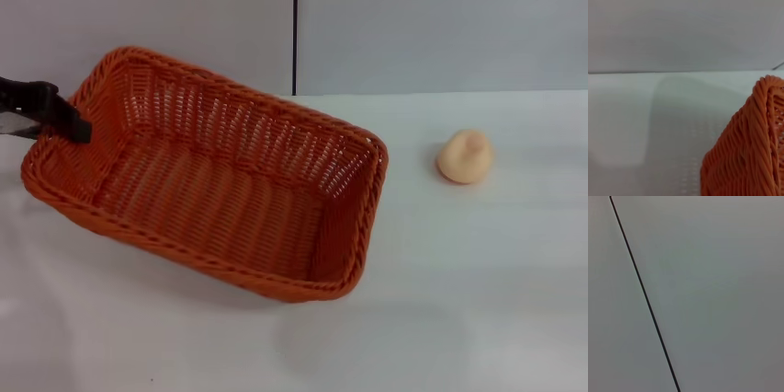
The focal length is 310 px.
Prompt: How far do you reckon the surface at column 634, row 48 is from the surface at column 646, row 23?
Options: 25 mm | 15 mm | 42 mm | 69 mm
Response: 42 mm

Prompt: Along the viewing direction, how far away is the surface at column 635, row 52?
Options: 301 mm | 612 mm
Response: 301 mm

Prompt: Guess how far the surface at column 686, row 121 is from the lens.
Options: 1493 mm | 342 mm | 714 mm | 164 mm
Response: 342 mm

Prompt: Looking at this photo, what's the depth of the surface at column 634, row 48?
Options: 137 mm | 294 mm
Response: 294 mm

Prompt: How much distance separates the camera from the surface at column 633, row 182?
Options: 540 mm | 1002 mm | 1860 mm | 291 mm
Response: 291 mm

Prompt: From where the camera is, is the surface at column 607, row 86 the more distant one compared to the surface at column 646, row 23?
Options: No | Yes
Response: Yes

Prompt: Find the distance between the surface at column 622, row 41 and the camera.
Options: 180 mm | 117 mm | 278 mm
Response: 278 mm

